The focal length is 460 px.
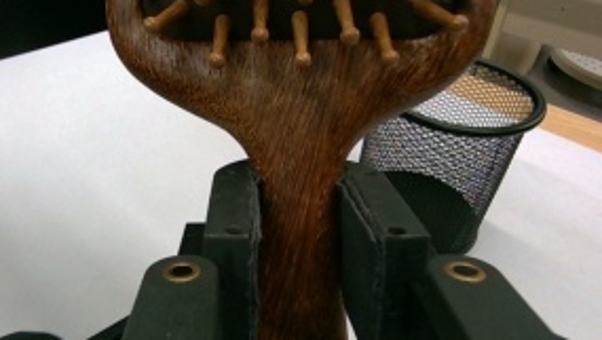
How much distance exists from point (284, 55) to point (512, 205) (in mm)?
295

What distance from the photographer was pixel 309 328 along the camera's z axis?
8.0 centimetres

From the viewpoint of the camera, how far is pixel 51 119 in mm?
368

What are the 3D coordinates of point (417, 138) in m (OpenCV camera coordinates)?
(0.056, -0.016, 0.231)

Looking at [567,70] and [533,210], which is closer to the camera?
[533,210]

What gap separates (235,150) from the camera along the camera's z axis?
357 mm

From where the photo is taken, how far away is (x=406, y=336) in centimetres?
7.4

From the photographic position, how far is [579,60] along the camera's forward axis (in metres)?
1.795

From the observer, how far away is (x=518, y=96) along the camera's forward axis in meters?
0.258

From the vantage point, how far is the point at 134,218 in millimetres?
289

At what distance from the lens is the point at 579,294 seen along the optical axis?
0.275 meters

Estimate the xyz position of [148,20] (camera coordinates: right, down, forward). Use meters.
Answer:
(-0.026, -0.025, 0.075)

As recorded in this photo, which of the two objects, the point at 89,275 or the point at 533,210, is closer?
the point at 89,275

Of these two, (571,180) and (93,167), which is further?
(571,180)

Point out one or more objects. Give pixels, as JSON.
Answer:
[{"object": "black wire-mesh cup", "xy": [463, 144]}]

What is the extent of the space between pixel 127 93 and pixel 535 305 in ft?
1.162

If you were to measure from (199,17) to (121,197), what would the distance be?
0.827 feet
